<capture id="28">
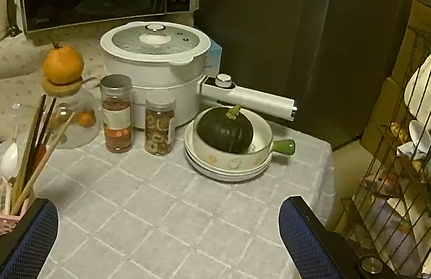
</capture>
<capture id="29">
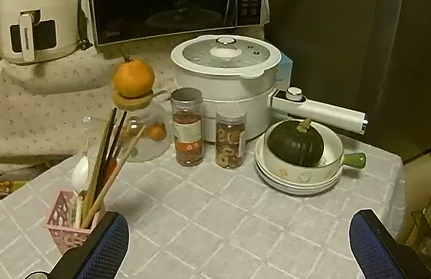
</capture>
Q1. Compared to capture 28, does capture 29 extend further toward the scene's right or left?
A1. left

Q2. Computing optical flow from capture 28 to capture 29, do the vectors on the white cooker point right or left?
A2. right

